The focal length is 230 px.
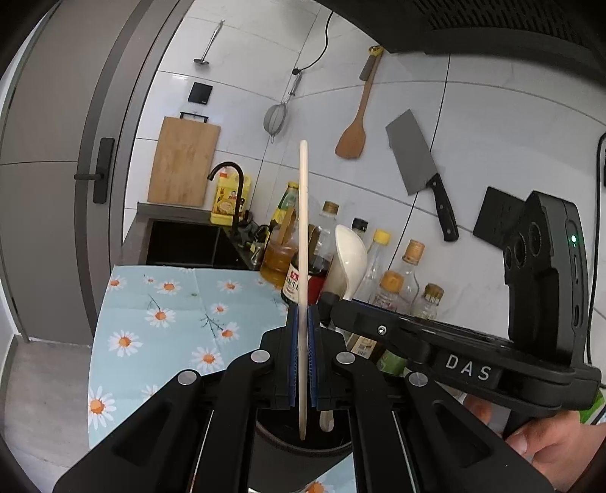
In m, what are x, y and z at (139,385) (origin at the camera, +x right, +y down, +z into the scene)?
(-0.227, 0.182, 0.225)

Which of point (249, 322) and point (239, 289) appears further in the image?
point (239, 289)

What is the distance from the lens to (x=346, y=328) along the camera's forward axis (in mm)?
143

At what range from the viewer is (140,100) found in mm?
616

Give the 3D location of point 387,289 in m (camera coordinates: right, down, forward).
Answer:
(0.129, 0.057, 0.347)

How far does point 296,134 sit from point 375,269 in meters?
0.612

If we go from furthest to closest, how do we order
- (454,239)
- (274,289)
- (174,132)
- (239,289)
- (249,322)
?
1. (174,132)
2. (274,289)
3. (239,289)
4. (249,322)
5. (454,239)

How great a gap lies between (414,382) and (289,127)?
0.958 metres

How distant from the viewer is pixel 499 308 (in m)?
0.270

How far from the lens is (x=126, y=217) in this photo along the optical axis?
0.798 m

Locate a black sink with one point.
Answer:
(182, 243)

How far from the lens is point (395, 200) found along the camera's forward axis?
46.0 centimetres

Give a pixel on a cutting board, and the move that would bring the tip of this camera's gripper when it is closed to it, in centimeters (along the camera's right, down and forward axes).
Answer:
(184, 163), offset (-49.7, -40.7, 69.7)

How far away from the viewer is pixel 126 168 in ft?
2.362

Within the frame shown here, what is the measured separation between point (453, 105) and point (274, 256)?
56.8cm

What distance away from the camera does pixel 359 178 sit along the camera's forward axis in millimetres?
541

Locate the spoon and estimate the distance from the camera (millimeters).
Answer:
(349, 258), 150 millimeters

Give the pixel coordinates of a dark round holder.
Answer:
(299,451)

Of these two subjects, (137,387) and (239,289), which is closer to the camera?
(137,387)

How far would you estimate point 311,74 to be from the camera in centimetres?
74.0

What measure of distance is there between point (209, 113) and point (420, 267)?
958 mm

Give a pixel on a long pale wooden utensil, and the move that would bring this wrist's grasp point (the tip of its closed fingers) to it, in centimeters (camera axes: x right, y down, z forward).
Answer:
(303, 212), offset (0.0, -6.1, 1.9)
